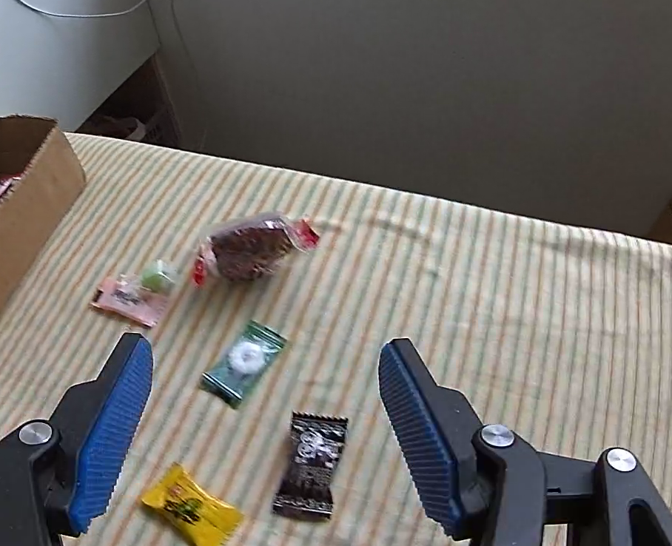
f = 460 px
Roughly how far is the red-ended dark snack bag at (252, 245) from the black packet at (311, 464) in the actual scene?
a: 123 millimeters
b: 196 millimeters
a
Roughly how far is pixel (112, 172) from the pink sachet at (130, 302) in the actual scene?
a: 621 millimeters
b: 1326 millimeters
c: 291 millimeters
d: 136 millimeters
d
Roughly how far is pixel (263, 537) from the green packet at (245, 357) in the actual scene?
a: 48 millimeters
b: 12 millimeters
c: 98 millimeters
d: 24 millimeters
c
